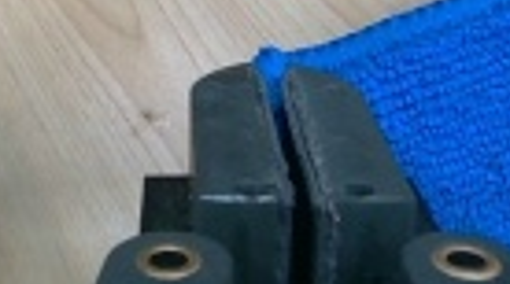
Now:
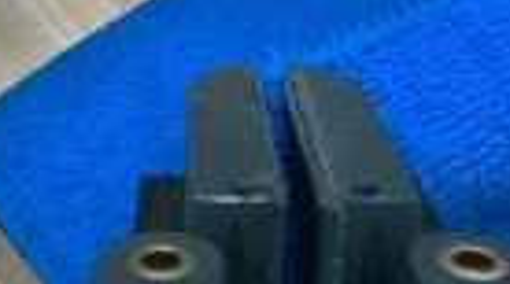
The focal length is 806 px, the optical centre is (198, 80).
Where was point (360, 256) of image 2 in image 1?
on the gripper
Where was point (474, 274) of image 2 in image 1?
on the gripper
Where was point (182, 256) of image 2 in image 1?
on the gripper
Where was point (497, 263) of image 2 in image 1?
on the gripper
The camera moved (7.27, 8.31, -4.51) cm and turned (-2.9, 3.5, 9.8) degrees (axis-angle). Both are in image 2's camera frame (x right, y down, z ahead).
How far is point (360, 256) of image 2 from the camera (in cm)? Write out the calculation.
Match in image 1: it moves with the camera, so can't triangulate
Depth by eye ≈ 7.5 cm
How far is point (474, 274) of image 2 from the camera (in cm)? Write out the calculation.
Match in image 1: it moves with the camera, so can't triangulate
Depth by eye ≈ 6.6 cm
